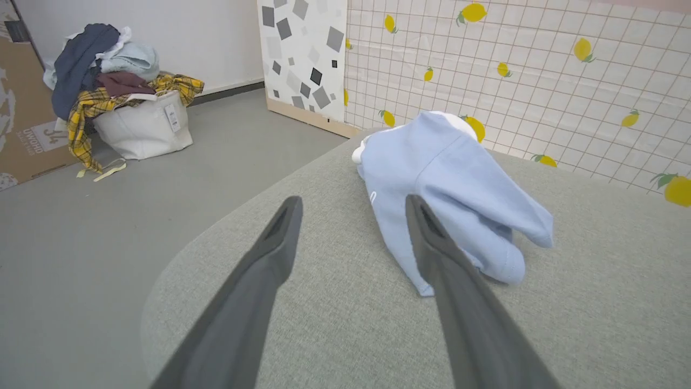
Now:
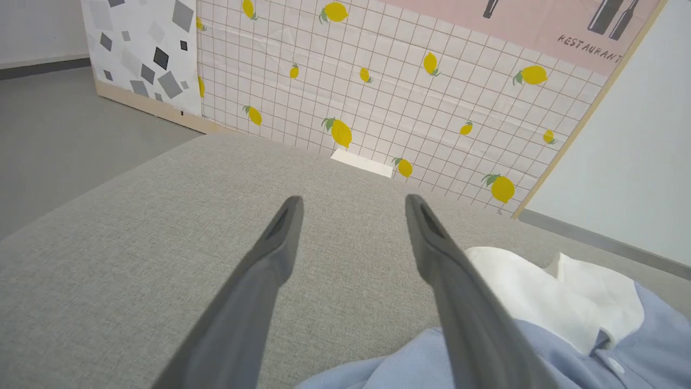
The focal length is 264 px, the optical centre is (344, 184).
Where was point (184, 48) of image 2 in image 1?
[335, 66]
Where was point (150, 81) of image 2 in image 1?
[306, 95]
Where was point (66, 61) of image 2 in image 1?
[245, 86]
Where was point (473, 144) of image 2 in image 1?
[640, 137]
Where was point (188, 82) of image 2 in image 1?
[335, 94]
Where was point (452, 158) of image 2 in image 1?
[610, 154]
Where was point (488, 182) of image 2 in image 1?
[660, 184]
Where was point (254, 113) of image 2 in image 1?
[388, 116]
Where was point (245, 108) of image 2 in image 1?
[380, 112]
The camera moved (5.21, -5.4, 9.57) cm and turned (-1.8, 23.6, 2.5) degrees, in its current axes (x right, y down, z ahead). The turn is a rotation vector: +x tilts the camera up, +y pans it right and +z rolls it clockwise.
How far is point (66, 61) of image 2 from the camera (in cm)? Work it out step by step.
In image 1: (245, 86)
Lens distortion: too large to triangulate
Depth ≈ 130.2 cm
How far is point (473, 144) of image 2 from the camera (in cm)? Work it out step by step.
In image 1: (640, 137)
Lens distortion: too large to triangulate
Depth ≈ 85.3 cm
